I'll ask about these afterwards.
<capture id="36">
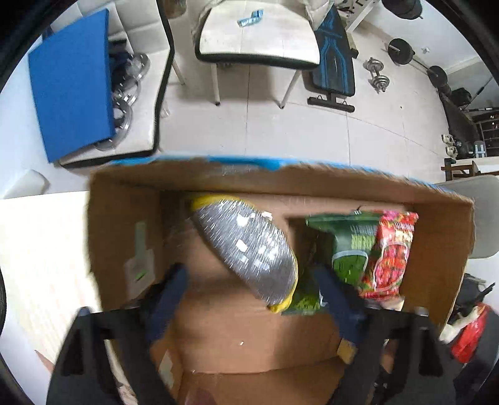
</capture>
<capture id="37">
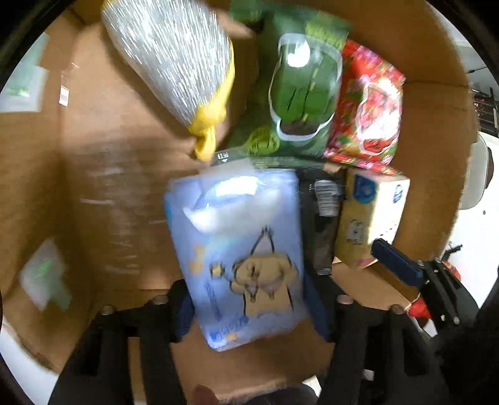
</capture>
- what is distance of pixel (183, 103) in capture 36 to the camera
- about 81.8 cm
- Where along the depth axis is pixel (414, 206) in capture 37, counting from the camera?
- about 15.4 cm
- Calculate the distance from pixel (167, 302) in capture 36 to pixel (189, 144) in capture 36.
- about 87.3 cm
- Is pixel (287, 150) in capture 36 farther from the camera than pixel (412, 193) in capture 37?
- yes
